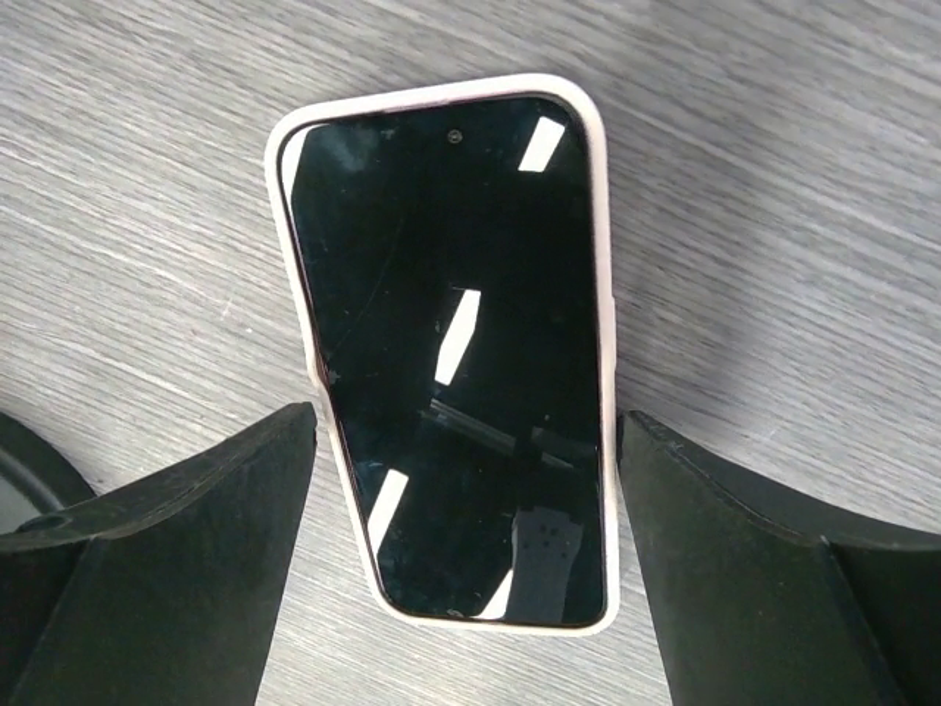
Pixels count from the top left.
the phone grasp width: 7.9 cm
